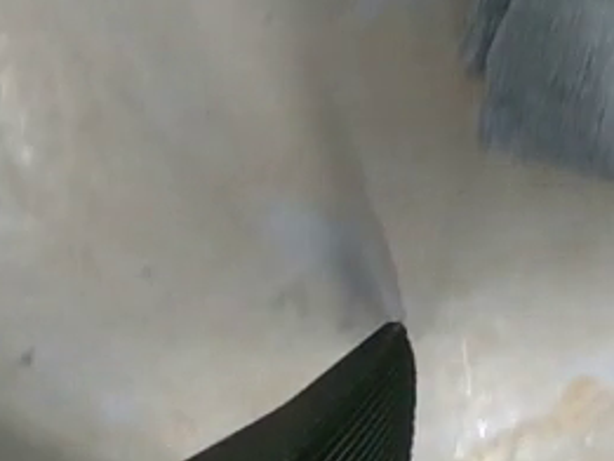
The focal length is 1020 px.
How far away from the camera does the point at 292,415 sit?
0.112 meters

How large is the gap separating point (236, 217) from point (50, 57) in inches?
1.20

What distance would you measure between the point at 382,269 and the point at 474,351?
2.2cm

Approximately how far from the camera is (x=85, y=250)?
14.8 cm

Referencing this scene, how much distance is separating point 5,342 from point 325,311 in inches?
1.71

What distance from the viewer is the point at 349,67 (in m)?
0.131

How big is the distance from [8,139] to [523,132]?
6.4 centimetres

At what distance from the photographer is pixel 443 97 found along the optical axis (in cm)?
13.3

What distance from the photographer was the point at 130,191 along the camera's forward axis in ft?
0.465

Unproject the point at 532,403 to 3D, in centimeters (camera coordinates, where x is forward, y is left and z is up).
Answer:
(16.7, -3.7, -2.9)

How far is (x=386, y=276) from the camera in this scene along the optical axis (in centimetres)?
15.1

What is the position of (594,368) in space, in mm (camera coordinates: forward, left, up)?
(163, -47, -23)

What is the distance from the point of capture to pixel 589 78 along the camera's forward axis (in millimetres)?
132

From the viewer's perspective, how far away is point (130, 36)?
0.129m

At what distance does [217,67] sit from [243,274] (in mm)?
32

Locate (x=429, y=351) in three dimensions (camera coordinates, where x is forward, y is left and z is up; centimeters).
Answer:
(16.0, -1.9, -1.9)

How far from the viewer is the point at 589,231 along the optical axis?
146mm
